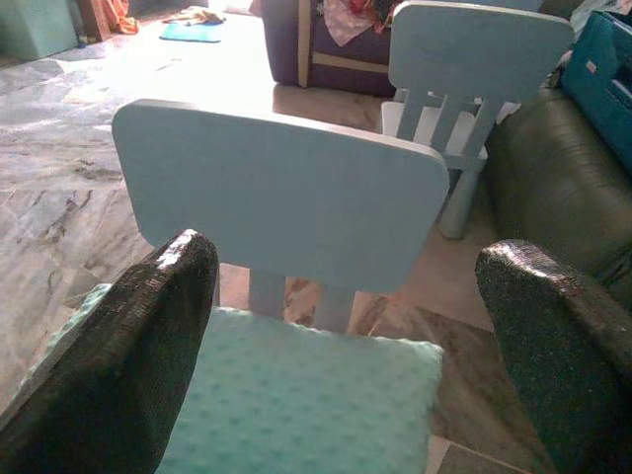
<question>What's the camera's distance to the pillow at (295, 390)? A rough figure will do.</question>
<answer>Around 16 inches</answer>
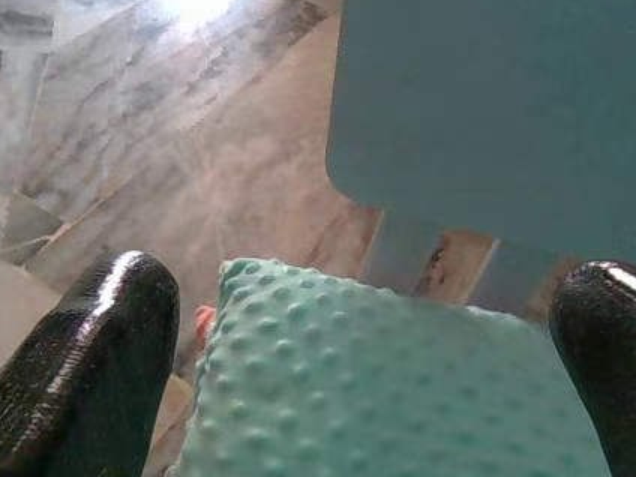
<question>What's the camera's distance to the pillow at (399, 473)? A rough figure will do.</question>
<answer>Around 13 inches</answer>
